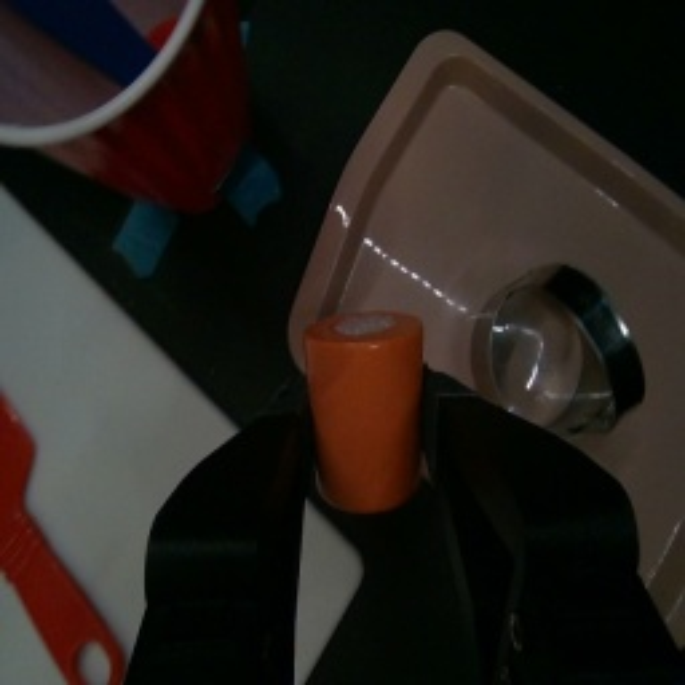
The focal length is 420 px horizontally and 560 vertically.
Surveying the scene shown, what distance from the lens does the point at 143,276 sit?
0.207 meters

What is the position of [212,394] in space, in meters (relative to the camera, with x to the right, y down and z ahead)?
(-0.063, 0.019, 0.201)

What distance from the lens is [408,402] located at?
0.377 ft

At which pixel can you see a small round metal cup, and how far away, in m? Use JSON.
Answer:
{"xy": [555, 341], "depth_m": 0.189}

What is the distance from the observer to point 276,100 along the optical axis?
212mm

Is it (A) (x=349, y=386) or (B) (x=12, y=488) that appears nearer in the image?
(A) (x=349, y=386)

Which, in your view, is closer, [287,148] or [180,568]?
[180,568]

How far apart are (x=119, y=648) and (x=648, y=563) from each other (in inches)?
9.52

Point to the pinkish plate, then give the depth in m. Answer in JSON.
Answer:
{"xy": [469, 202], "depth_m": 0.202}

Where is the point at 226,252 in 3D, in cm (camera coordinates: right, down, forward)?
(-5.8, -3.2, 20.6)

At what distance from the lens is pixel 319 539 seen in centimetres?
19.2

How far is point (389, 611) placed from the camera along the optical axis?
18.9 centimetres

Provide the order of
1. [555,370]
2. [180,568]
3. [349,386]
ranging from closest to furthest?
[180,568], [349,386], [555,370]

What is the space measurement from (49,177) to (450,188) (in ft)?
0.667

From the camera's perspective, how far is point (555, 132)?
197 mm

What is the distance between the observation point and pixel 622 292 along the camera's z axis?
0.639 feet

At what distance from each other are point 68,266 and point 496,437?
0.694ft

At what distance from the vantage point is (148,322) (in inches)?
8.08

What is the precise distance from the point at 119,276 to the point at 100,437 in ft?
0.195
